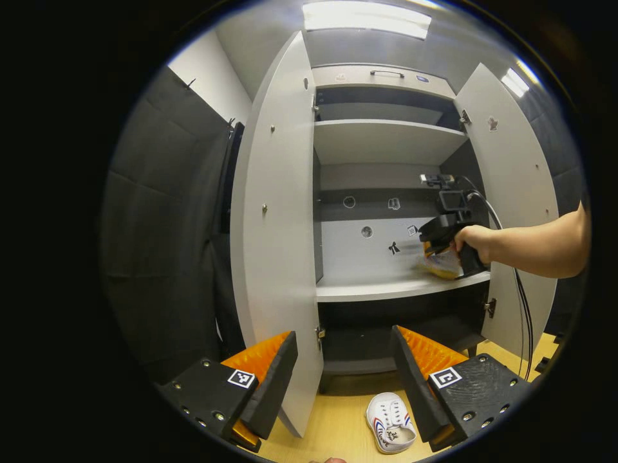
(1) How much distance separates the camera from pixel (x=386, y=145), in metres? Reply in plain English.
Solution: The depth of pixel (x=386, y=145) is 0.539 metres.
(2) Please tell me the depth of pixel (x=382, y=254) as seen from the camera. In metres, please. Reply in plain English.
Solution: The distance from the camera to pixel (x=382, y=254) is 0.659 metres.
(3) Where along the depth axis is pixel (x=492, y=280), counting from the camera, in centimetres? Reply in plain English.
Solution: Pixel (x=492, y=280) lies at roughly 35.7 centimetres from the camera.
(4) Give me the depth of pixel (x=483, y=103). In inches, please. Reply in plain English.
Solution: Pixel (x=483, y=103) appears at a camera distance of 10.9 inches.
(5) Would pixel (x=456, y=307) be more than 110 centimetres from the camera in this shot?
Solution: No.
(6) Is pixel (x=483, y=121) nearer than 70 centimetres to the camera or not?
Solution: Yes.
